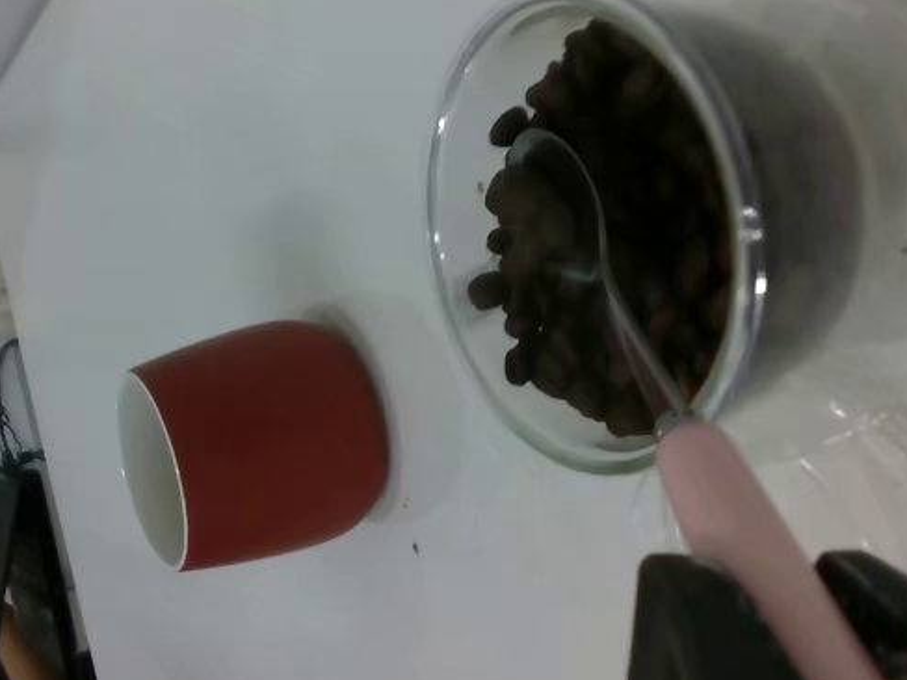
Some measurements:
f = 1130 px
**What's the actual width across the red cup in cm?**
A grasp on the red cup requires a jaw opening of about 10.8 centimetres.

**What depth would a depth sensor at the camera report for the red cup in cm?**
The distance between the camera and the red cup comes out to 41.0 centimetres.

